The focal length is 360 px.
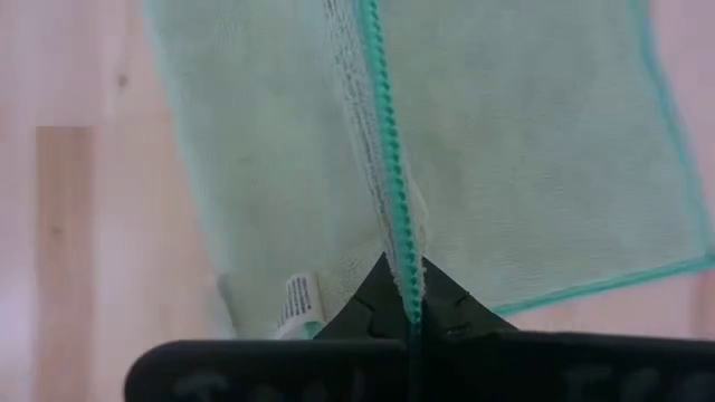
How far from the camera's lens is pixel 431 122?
0.17 m

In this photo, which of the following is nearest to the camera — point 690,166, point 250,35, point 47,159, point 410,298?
point 410,298

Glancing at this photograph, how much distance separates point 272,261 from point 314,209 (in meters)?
0.04

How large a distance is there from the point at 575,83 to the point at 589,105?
0.01m

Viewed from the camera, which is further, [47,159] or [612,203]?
[47,159]

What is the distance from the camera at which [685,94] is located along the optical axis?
0.490 ft

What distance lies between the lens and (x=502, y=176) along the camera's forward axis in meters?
0.16

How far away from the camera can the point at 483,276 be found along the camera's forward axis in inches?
6.52

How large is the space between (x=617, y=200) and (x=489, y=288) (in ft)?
0.22

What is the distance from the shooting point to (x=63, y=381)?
8.13 inches

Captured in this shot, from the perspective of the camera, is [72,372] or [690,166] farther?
[72,372]

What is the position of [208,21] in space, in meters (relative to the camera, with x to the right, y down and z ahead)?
(-0.076, -0.093, 0.183)

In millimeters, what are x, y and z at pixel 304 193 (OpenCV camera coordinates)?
(-27, -5, 178)

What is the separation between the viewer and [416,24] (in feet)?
0.55

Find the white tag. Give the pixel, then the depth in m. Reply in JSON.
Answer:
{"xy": [297, 299], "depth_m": 0.180}

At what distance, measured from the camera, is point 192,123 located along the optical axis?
7.35 inches

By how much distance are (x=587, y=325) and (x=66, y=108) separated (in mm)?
286

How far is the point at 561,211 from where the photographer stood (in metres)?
0.16
